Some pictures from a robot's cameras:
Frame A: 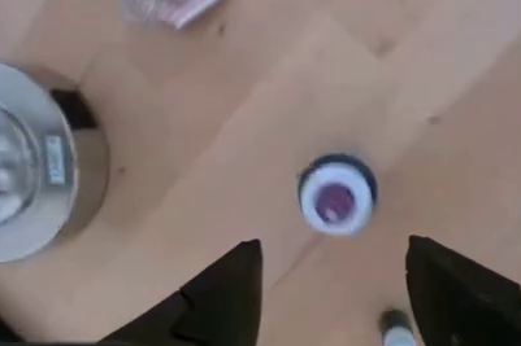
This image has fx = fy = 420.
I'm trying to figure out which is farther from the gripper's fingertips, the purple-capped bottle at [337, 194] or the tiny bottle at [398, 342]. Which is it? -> The tiny bottle
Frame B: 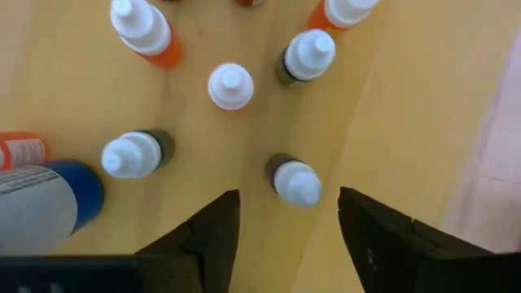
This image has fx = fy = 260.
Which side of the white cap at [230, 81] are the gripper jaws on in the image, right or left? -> Right
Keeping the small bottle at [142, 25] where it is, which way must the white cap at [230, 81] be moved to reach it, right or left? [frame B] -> Left
